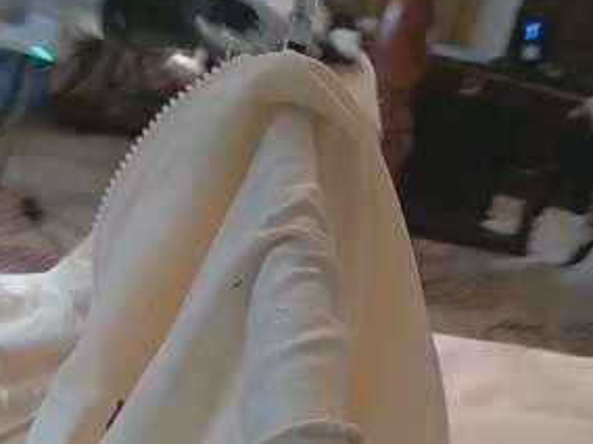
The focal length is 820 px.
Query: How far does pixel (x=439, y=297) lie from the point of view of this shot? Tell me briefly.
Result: In camera coordinates, pixel (x=439, y=297) has a depth of 10.1 ft.
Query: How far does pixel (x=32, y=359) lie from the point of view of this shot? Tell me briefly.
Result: In camera coordinates, pixel (x=32, y=359) has a depth of 2.1 ft.
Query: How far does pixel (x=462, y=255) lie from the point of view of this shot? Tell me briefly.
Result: In camera coordinates, pixel (x=462, y=255) has a depth of 12.1 ft.
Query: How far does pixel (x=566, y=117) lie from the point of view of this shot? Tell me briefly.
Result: In camera coordinates, pixel (x=566, y=117) has a depth of 12.2 ft.
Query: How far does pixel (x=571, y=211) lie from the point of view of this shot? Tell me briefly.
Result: In camera coordinates, pixel (x=571, y=211) has a depth of 13.5 ft.
